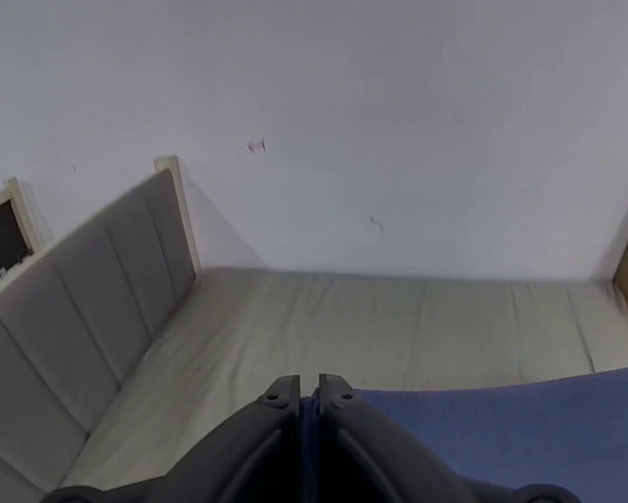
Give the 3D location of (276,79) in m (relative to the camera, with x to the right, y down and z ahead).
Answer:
(-0.093, -0.433, 0.757)

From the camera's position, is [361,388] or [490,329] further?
[490,329]

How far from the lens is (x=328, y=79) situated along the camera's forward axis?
742mm

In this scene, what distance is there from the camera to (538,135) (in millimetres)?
722

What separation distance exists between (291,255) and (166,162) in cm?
47.5

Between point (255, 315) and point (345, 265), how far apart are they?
323mm

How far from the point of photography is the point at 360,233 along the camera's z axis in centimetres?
95.6

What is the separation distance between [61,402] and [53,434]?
0.067 m

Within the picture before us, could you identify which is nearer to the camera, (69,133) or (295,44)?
(295,44)

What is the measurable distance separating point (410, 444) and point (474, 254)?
3.232ft

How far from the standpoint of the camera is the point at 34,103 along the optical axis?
0.838 meters

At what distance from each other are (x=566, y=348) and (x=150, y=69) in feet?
4.445

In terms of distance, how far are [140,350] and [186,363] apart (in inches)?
5.20

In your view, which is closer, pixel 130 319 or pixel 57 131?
pixel 130 319

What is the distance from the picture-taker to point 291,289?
0.956 meters

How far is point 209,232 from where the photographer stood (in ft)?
3.363

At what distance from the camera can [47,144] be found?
92.2 centimetres

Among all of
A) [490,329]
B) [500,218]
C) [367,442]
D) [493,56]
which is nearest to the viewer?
[367,442]

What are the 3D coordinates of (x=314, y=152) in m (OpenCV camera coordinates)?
(0.003, -0.262, 0.849)

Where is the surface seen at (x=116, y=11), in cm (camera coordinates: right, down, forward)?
(-56.6, -68.9, 67.1)

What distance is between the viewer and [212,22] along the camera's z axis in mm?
688

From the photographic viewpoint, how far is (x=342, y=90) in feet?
2.471

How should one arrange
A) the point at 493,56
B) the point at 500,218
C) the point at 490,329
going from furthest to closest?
the point at 500,218 > the point at 490,329 > the point at 493,56
